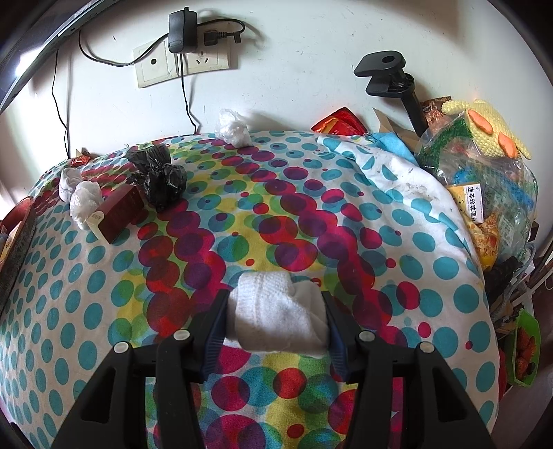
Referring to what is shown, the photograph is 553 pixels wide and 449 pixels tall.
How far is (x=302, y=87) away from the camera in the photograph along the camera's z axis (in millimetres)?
275

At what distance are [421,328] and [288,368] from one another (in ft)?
0.320

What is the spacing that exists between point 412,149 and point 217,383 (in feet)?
1.202

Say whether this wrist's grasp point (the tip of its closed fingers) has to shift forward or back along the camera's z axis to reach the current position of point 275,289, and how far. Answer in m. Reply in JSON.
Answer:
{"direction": "back", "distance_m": 0.031}

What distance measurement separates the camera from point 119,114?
0.283m

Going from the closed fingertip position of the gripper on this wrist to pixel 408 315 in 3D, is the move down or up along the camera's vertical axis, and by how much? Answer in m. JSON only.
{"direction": "down", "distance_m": 0.018}

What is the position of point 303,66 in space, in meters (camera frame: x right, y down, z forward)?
(0.049, -0.268, 0.246)

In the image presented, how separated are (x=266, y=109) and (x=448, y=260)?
0.333 metres

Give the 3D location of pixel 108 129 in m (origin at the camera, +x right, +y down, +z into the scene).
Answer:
(-0.345, -0.231, 0.303)

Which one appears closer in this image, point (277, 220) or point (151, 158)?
point (277, 220)

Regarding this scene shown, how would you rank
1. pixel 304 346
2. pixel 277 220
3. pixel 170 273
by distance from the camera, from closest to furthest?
pixel 304 346 → pixel 170 273 → pixel 277 220

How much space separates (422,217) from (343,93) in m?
0.241

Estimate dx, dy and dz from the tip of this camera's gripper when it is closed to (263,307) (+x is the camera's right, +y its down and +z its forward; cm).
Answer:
(-0.5, -0.5, -3.6)

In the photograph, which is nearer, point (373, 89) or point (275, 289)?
point (275, 289)

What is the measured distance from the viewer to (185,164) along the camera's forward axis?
0.262m

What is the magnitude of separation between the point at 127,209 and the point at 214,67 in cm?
25.1

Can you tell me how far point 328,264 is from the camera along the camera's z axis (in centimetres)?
15.0

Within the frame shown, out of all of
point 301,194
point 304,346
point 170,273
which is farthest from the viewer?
point 301,194

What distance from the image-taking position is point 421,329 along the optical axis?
0.113 m

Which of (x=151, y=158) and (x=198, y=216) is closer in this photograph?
(x=198, y=216)

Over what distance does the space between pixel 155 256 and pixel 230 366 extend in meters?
0.110

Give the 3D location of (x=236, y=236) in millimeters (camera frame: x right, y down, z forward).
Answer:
(-29, -2, 172)

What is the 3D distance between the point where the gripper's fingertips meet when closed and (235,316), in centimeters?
4.0

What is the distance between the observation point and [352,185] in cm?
21.6

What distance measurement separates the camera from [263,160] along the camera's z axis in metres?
0.260

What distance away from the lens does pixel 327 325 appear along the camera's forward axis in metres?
0.090

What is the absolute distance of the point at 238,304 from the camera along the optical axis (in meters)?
0.097
